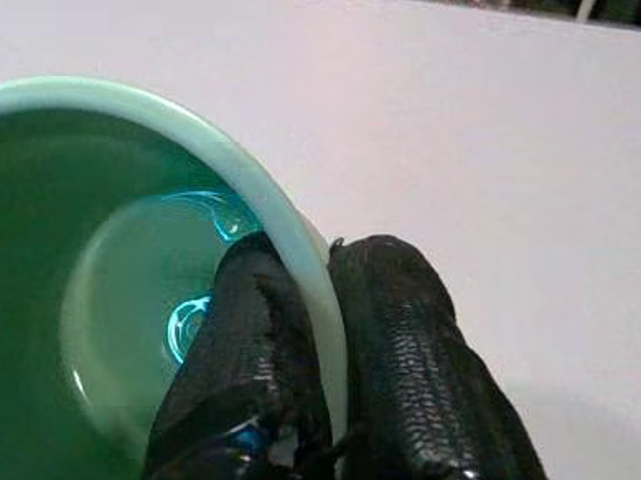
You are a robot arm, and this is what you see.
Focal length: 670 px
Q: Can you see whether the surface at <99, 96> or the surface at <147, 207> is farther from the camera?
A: surface at <147, 207>
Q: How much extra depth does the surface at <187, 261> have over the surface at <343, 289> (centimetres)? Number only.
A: 6.3
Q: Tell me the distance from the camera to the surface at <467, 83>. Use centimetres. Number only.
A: 37.5
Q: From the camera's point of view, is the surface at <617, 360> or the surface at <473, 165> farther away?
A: surface at <473, 165>
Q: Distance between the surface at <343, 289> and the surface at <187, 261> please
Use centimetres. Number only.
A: 7.1
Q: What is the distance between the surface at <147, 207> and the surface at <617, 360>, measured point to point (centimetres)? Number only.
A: 18.4
